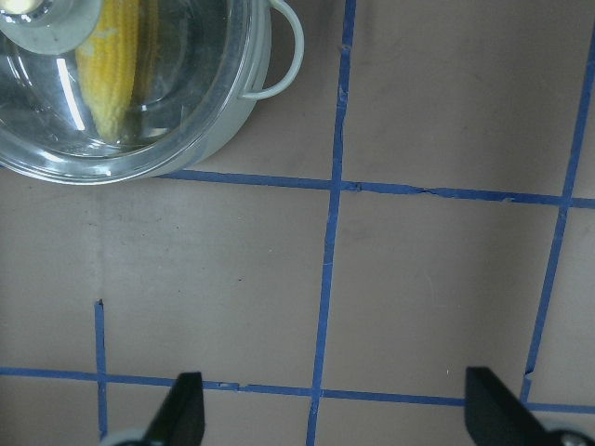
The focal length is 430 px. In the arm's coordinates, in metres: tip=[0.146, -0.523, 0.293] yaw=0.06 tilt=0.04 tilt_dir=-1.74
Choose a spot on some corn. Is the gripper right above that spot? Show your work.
Corn: pixel (106, 58)
Going straight down, the gripper lands at: (314, 234)
Error right in the picture ≈ -0.160 m
Error up in the picture ≈ 0.160 m
Picture right, in the arm's axes = (cos(yaw), sin(yaw)) = (cos(0.06), sin(0.06)) = (0.998, 0.060)
Picture up, in the arm's axes = (-sin(yaw), cos(yaw)) = (-0.060, 0.998)
Move = error right × picture right + error up × picture up = -0.160 × (0.998, 0.060) + 0.160 × (-0.060, 0.998) = (-0.169, 0.150) m
New position = tip + move = (0.146, -0.523) + (-0.169, 0.150) = (-0.023, -0.373) m
Distance to move = √((-0.169)² + 0.150²) = 0.226 m
Lined up (within 0.02 m)? 0.226 ≥ 0.02, so no
